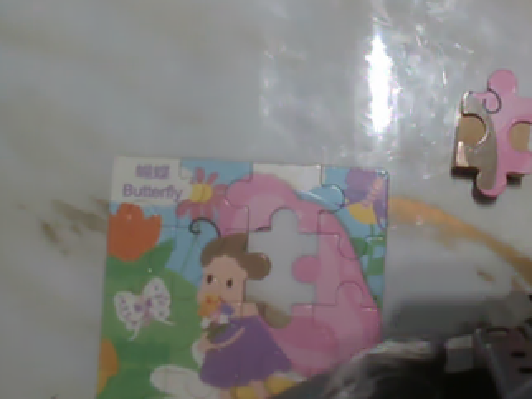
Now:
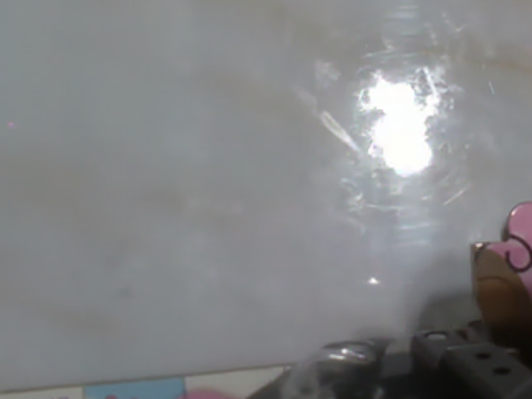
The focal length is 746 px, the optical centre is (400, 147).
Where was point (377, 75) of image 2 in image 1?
out of view
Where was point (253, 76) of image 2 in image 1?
out of view
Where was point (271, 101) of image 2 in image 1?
out of view
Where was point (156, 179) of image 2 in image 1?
[248, 26]
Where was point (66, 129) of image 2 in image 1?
out of view
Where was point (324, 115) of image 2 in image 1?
out of view
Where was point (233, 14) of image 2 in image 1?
out of view
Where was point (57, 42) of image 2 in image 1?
out of view
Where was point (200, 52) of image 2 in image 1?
out of view
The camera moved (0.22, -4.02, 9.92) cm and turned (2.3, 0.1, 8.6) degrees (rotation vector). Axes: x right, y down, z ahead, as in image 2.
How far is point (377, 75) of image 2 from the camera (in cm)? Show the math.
Match in image 1: out of view, so can't triangulate
Estimated depth ≈ 24.0 cm
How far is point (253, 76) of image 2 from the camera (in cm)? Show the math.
Match in image 1: out of view, so can't triangulate
Estimated depth ≈ 24.1 cm
